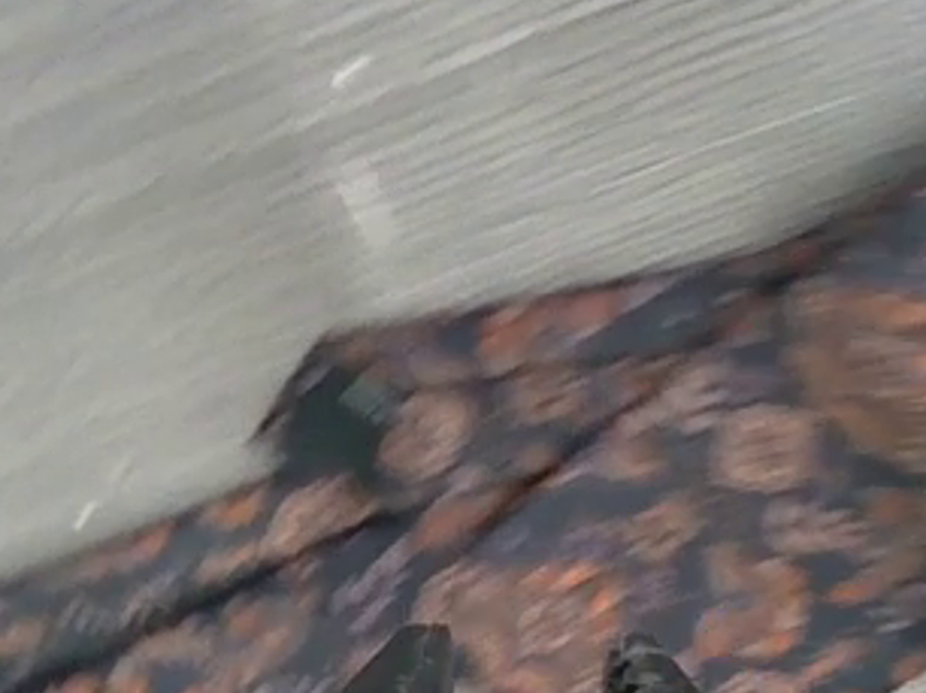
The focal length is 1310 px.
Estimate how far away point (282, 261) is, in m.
0.253
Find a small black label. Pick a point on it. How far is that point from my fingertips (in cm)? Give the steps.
Where the fingertips would meet: pixel (517, 662), depth: about 14.9 cm
Small black label: pixel (349, 403), depth: about 25.8 cm
Forward = object depth - fingertip depth = 25.8 - 14.9 = 10.9 cm
Right of the fingertips: about -3.5 cm
Down from the fingertips: about -3.8 cm
Total distance = sqrt(forward^2 + right^2 + down^2) = sqrt(10.9^2 + (-3.5)^2 + (-3.8)^2) = 12.1 cm
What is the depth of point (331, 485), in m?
0.261
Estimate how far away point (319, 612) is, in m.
0.267
